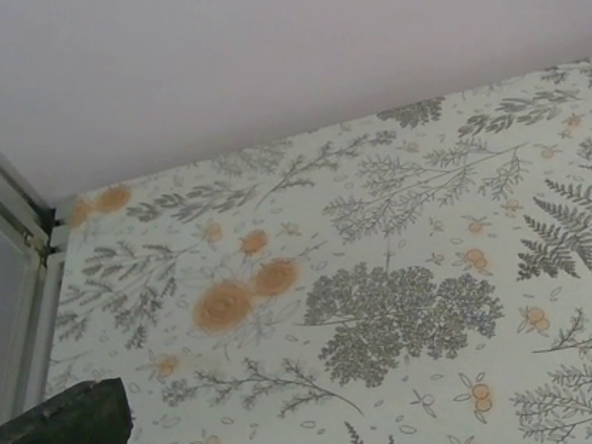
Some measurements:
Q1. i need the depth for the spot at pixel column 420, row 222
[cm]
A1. 44.2

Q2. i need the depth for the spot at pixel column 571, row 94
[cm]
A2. 47.8

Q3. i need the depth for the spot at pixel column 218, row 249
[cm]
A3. 47.9

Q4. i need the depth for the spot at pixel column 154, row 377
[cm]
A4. 42.6

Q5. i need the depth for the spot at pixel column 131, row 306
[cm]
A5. 46.7

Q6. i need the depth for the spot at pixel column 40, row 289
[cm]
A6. 53.2

